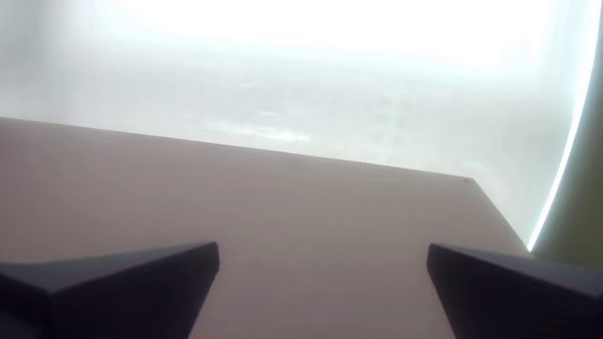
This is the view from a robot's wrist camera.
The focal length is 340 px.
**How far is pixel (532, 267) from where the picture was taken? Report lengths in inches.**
About 2.4 inches from the camera.

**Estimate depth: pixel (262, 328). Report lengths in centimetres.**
About 23.0 centimetres from the camera.

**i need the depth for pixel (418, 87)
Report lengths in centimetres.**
62.5 centimetres, roughly.

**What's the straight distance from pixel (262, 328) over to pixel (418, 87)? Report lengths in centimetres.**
Looks like 54.8 centimetres.

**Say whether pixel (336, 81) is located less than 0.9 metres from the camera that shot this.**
Yep

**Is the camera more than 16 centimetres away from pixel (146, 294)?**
Nope

